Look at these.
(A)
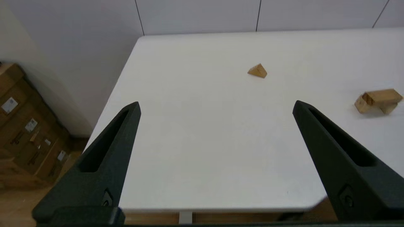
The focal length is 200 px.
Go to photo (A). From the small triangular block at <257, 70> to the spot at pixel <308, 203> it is thirty-four centimetres.
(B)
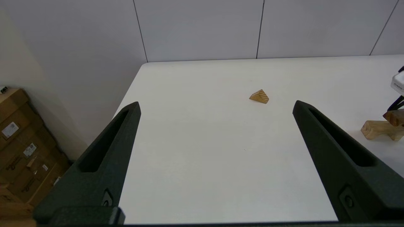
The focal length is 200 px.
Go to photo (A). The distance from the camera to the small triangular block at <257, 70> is fifty-three centimetres.
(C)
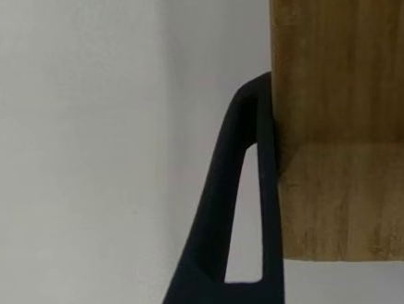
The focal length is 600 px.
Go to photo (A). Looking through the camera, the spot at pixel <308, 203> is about thirty-one centimetres away.
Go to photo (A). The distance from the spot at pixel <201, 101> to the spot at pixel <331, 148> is thirty-nine centimetres.
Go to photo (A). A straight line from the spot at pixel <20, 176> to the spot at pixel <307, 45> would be one hundred twenty-nine centimetres long.
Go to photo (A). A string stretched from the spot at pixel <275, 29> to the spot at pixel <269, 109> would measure thirty-nine centimetres.
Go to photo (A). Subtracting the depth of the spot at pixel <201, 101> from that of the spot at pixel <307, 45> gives sixteen centimetres.
